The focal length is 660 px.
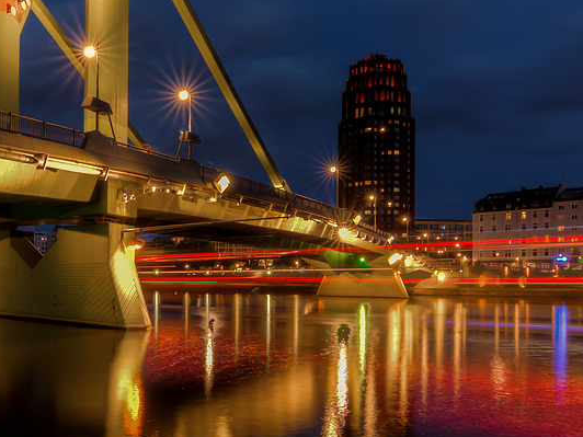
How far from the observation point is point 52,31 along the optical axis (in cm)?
4921

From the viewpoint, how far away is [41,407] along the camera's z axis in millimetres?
13823

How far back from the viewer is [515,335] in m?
34.1

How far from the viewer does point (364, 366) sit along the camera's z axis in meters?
21.4

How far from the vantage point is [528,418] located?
1444 centimetres

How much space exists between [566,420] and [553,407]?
134cm

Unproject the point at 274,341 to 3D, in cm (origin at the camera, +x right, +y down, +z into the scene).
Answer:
(-80, 530, 2882)

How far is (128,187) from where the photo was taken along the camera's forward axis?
31582 mm

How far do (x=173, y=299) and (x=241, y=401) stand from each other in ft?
177

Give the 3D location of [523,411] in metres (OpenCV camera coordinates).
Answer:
(4.95, 4.17, 15.25)

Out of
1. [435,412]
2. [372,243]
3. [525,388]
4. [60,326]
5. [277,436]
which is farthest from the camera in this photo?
[372,243]

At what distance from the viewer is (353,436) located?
12129 millimetres

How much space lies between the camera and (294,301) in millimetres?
63692

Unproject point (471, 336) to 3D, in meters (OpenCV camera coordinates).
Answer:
(8.43, 5.60, 32.97)

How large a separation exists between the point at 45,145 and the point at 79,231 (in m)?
6.88

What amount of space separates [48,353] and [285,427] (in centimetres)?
1308

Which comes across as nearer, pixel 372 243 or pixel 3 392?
pixel 3 392

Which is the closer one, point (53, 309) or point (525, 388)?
point (525, 388)

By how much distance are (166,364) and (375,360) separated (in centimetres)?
708

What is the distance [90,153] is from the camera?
2805 cm

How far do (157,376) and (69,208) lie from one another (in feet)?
52.4

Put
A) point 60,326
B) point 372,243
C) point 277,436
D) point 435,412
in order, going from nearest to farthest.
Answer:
1. point 277,436
2. point 435,412
3. point 60,326
4. point 372,243
